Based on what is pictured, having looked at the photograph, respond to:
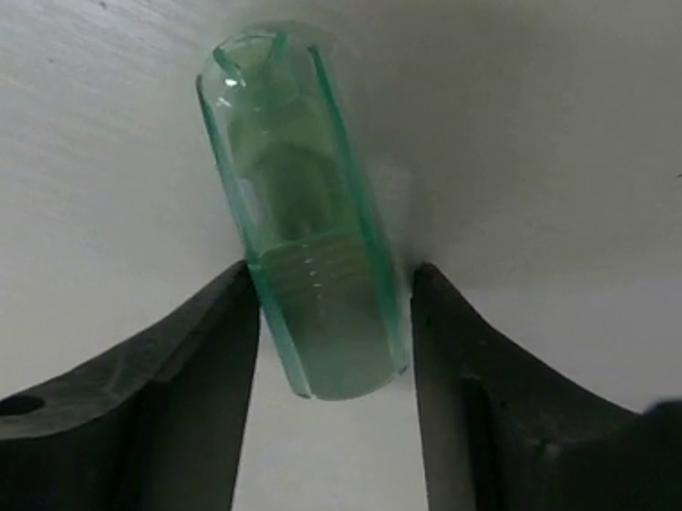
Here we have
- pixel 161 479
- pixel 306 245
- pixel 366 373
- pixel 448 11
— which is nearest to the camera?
pixel 161 479

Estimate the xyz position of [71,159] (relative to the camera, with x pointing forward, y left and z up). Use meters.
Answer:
(0.129, 0.049, 0.018)

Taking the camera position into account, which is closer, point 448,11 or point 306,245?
point 448,11

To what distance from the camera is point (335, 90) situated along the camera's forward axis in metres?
0.12

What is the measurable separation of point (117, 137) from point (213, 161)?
0.68 inches

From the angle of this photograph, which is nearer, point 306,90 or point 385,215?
point 306,90

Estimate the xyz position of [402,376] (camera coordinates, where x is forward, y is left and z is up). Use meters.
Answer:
(0.170, -0.015, -0.028)

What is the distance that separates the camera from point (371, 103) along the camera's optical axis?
117 millimetres

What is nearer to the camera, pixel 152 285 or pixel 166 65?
pixel 166 65

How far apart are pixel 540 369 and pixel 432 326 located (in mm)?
23

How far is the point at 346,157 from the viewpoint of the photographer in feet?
0.39

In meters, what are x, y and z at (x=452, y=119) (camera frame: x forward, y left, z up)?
(0.119, -0.019, 0.023)

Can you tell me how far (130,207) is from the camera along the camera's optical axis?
0.14 metres

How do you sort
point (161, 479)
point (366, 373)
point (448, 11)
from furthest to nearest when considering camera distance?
1. point (366, 373)
2. point (448, 11)
3. point (161, 479)

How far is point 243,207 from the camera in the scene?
0.405ft

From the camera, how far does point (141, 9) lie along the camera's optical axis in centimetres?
10.7

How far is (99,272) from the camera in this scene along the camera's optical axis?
5.89 inches

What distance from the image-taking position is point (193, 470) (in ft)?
0.31

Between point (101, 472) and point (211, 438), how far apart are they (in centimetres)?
4.3

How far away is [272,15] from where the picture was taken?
0.11m

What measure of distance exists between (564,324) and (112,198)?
0.10m

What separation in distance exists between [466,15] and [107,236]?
83 mm
